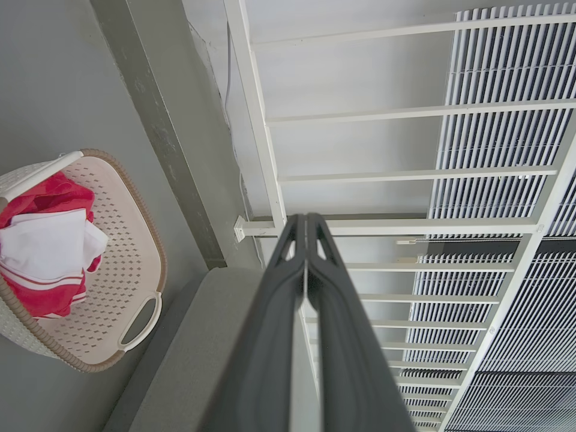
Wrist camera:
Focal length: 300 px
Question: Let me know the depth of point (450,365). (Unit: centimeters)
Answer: 130.8 centimeters

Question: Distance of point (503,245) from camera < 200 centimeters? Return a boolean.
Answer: True

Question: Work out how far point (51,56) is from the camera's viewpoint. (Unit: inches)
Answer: 18.6 inches

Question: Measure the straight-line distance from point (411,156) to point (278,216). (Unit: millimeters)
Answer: 547 millimeters

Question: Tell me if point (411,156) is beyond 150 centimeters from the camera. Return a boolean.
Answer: False

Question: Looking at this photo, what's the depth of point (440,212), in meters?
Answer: 0.959 meters

